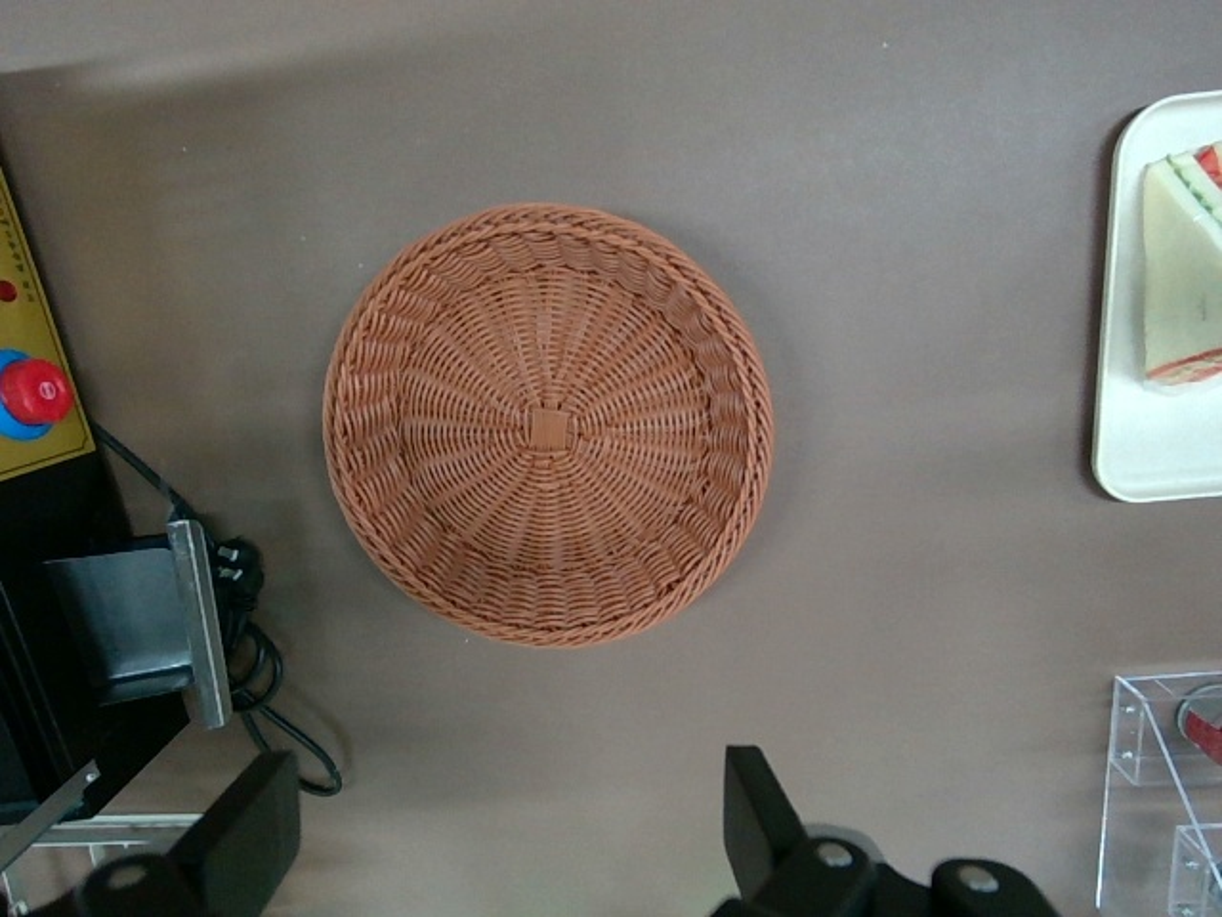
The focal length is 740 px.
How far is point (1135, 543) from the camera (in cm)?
54.1
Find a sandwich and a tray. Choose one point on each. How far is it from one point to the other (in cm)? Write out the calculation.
Sandwich: pixel (1182, 276), depth ≈ 46.4 cm
Tray: pixel (1146, 447), depth ≈ 52.0 cm
Gap across the image ≈ 10.8 cm
Depth gap = 52.0 - 46.4 = 5.6 cm
Total distance = sqrt(gap across the image^2 + depth gap^2) = sqrt(10.8^2 + 5.6^2) = 12.2 cm
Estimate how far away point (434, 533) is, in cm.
53.2
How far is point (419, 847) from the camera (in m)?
0.628
